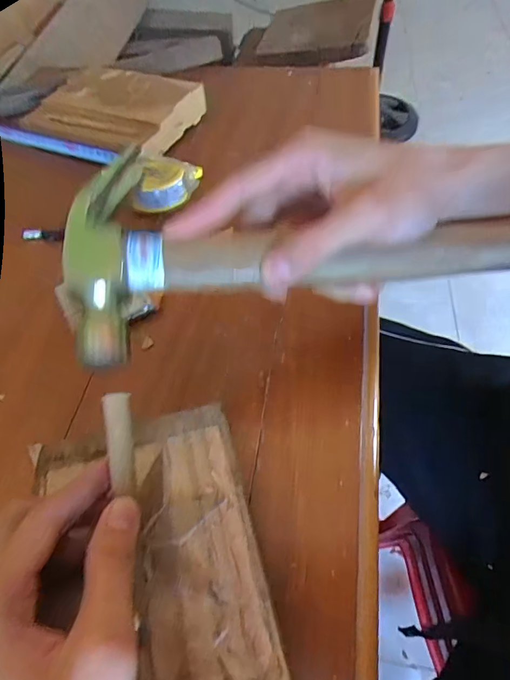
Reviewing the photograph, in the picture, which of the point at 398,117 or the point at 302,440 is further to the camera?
the point at 398,117

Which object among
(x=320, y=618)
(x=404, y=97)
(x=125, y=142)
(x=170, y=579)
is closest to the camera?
(x=170, y=579)

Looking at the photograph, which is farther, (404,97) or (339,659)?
(404,97)

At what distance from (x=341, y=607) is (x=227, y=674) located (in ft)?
0.252

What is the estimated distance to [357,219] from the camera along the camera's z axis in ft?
0.678

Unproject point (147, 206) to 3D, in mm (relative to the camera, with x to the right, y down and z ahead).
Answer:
(-100, -124, 392)

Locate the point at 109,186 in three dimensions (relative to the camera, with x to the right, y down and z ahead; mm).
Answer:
(-84, -89, 245)

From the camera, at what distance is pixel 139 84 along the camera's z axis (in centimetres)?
48.3

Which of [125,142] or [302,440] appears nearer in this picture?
[302,440]

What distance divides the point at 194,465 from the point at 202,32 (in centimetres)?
131.4

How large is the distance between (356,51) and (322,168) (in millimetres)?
979

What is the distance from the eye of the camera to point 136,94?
474mm

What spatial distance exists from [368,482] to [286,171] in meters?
0.189

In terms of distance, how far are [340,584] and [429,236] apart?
0.199m

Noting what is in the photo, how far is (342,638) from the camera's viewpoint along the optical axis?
0.224 m

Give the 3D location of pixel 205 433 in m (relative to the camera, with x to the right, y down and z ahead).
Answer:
(-0.028, 0.053, 0.242)

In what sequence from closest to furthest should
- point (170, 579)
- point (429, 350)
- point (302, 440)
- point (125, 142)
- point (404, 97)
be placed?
point (170, 579) < point (302, 440) < point (125, 142) < point (429, 350) < point (404, 97)

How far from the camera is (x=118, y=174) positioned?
9.56 inches

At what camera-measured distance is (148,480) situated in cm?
23.1

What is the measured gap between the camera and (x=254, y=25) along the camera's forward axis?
137.7 centimetres

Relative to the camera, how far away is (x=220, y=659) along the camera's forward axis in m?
0.185

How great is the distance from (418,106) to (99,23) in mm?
1298

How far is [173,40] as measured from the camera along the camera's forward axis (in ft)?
3.844
